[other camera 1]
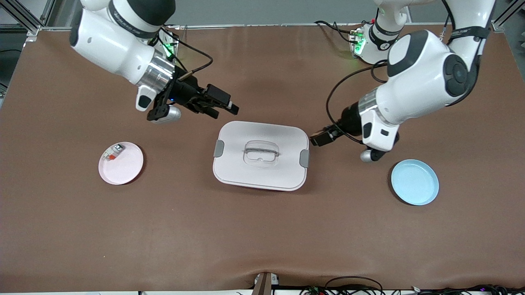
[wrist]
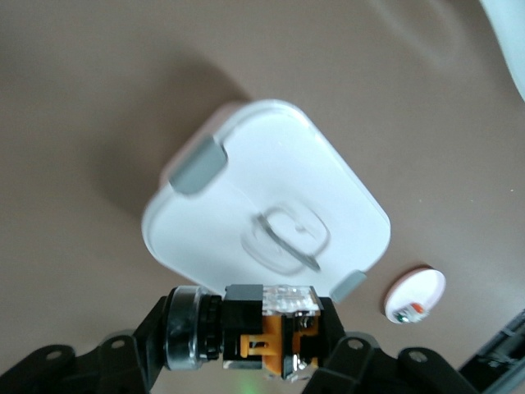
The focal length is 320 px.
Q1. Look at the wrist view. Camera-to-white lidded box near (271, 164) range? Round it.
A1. Along the camera's viewing axis, the white lidded box near (271, 164) is 36 cm out.

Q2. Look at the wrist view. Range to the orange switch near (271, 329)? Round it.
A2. Looking through the camera, the orange switch near (271, 329) is about 13 cm away.

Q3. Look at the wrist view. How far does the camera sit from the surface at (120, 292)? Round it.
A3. The image puts the surface at (120, 292) at a depth of 56 cm.

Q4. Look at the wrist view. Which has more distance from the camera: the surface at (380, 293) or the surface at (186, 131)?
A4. From the camera's viewpoint, the farther of the surface at (186, 131) and the surface at (380, 293) is the surface at (380, 293).

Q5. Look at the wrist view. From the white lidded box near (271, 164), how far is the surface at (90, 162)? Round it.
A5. The estimated distance from the surface at (90, 162) to the white lidded box near (271, 164) is 26 cm.

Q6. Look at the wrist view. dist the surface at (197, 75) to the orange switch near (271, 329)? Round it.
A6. The distance of the surface at (197, 75) from the orange switch near (271, 329) is about 39 cm.

